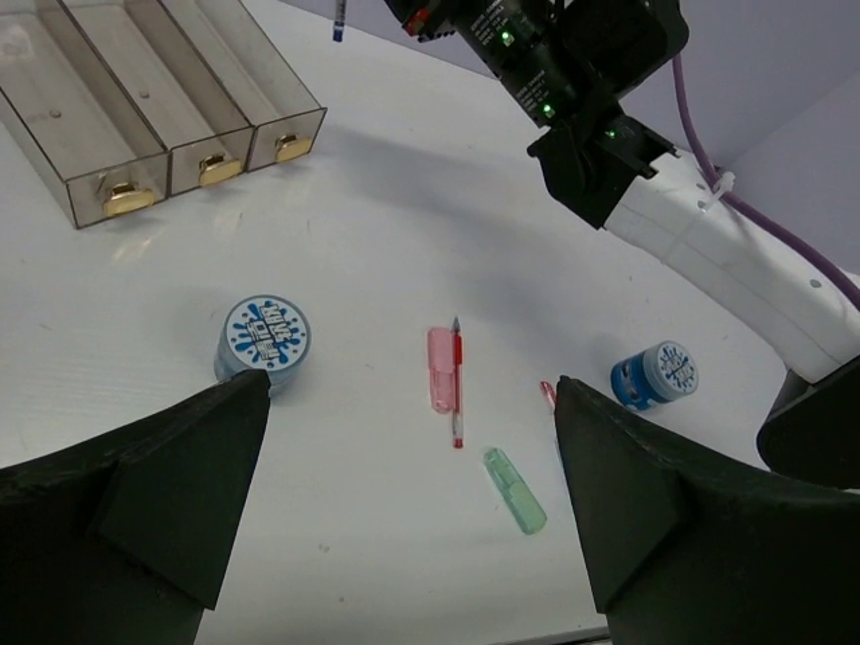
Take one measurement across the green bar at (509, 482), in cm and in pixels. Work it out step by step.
True span ≈ 8.6 cm
Opposite edges: (490, 449), (538, 530)
Span in pixels = sqrt((538 - 490)^2 + (530 - 449)^2) = 94 px
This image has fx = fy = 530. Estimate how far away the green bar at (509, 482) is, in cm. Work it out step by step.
Distance = focal length * true span / span in pixels = 530 * 8.6 / 94 = 48.5 cm
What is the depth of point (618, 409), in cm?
11.5
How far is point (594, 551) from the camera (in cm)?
11.3
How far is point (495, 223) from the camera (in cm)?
63.8
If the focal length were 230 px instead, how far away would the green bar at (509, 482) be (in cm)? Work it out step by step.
Distance = focal length * true span / span in pixels = 230 * 8.6 / 94 = 21.0 cm
